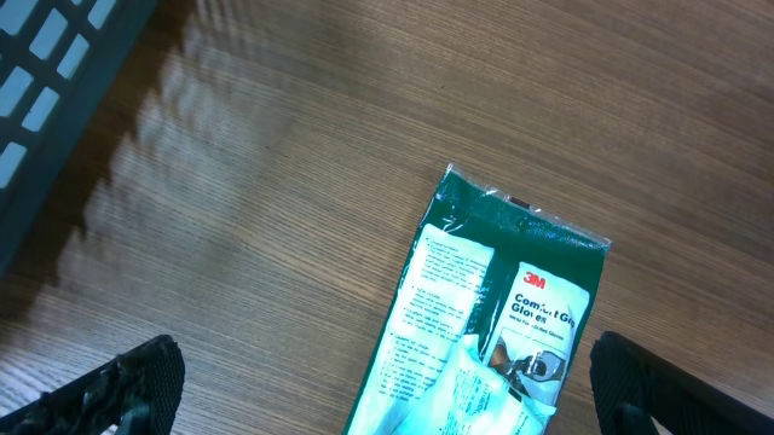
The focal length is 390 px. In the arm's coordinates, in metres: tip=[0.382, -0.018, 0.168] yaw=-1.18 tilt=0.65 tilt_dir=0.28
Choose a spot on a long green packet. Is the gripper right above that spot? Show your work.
Long green packet: pixel (498, 283)
Going straight down, the gripper lands at: (363, 316)
Gap right in the picture: about 0.092 m
Gap up in the picture: about 0.023 m
Picture right, in the arm's axes = (cos(yaw), sin(yaw)) = (cos(-1.18), sin(-1.18)) = (0.381, -0.925)
Picture up, in the arm's axes = (-sin(yaw), cos(yaw)) = (0.925, 0.381)
Move = gap right * picture right + gap up * picture up = 0.092 * (0.381, -0.925) + 0.023 * (0.925, 0.381) = (0.056, -0.076) m
Target = tip + move = (0.382, -0.018) + (0.056, -0.076) = (0.438, -0.094) m
Distance to move = sqrt(0.056^2 + (-0.076)^2) = 0.094 m
Lined up (within 0.02 m)? 0.094 >= 0.02, so no
